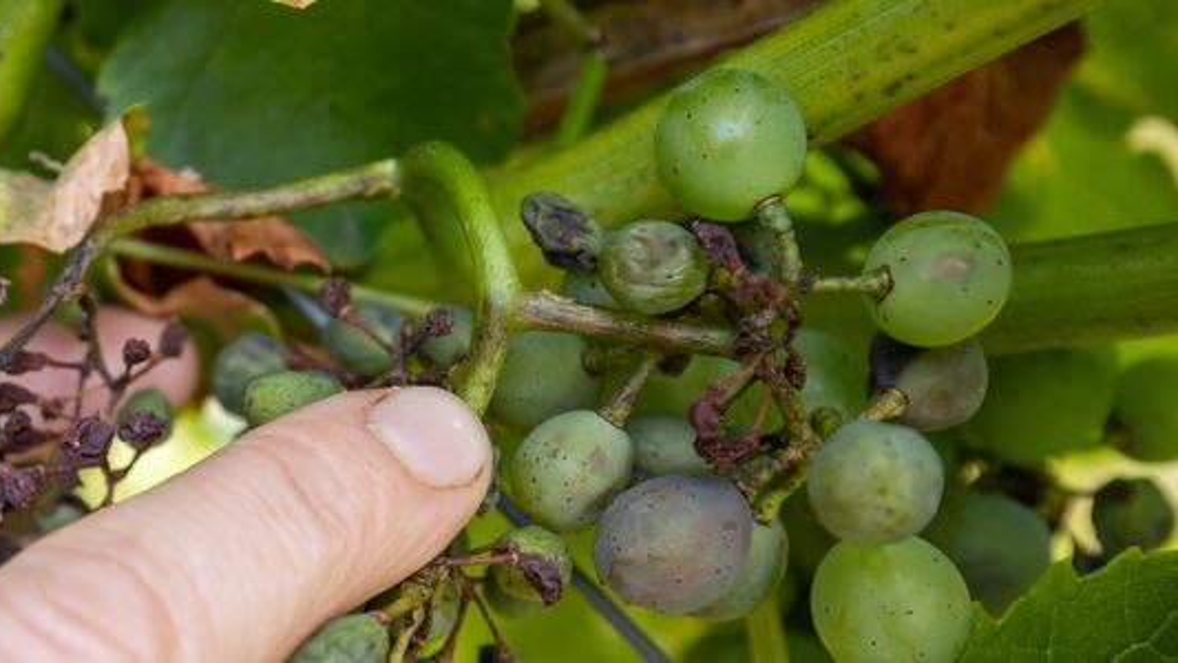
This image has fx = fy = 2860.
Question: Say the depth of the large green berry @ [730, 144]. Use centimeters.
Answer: Looks like 26.1 centimeters.

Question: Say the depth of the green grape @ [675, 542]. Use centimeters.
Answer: Looks like 25.5 centimeters.

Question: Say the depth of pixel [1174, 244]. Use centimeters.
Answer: Looks like 29.7 centimeters.

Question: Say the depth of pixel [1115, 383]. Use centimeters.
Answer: Looks like 35.2 centimeters.

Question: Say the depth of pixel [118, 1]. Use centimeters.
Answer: Looks like 37.7 centimeters.

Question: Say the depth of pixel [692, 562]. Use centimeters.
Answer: Looks like 25.6 centimeters.

